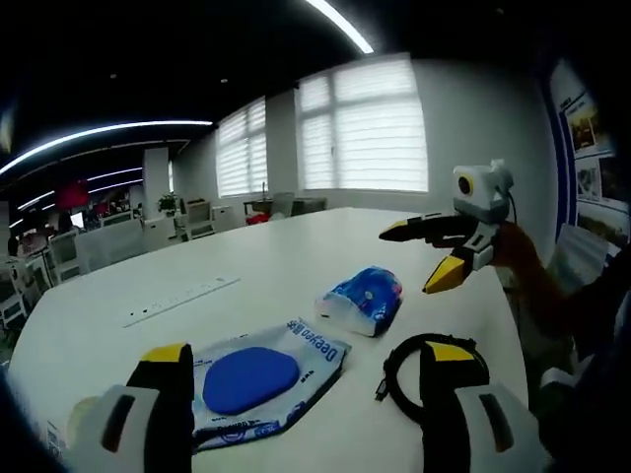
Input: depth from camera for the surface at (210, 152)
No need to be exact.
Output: about 14 ft
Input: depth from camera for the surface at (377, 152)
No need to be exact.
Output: about 7 ft
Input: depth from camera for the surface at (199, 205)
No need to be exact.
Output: about 9 ft
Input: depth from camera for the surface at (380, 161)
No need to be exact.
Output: about 7 ft
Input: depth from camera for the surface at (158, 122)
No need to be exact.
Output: about 9 ft
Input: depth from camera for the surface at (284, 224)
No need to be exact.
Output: about 4 ft
